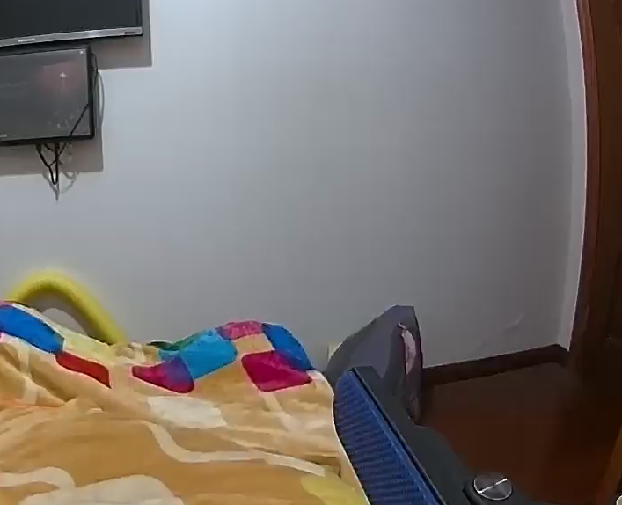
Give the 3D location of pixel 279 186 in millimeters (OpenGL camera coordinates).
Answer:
(-101, 212, -1769)

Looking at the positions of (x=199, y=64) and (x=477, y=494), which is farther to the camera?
(x=199, y=64)

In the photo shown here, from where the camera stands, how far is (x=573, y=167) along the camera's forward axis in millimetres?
2107

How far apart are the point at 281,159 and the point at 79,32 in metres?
0.755

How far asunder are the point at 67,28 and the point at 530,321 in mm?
2088

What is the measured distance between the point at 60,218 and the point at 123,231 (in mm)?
210

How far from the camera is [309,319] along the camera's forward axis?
6.217 feet

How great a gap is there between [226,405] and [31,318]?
0.424m

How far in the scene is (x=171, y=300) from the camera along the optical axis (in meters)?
1.742

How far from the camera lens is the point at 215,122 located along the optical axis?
1670 mm

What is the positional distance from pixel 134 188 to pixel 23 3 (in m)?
0.692

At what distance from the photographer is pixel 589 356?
2066 mm

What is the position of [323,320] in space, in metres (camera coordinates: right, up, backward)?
(0.048, -0.237, -1.912)

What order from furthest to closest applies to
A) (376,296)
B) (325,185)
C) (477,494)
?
1. (376,296)
2. (325,185)
3. (477,494)

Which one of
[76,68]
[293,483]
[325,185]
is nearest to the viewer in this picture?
[293,483]

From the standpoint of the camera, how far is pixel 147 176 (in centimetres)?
164.1

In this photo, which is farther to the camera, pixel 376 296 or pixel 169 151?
pixel 376 296

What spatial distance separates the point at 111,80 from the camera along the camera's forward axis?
1.550m

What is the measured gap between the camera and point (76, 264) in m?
1.630

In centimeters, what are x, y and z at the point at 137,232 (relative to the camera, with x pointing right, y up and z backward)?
(-55.0, 6.3, -166.7)

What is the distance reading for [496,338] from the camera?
2.170 meters

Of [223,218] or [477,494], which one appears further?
[223,218]

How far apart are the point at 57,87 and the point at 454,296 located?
5.200ft
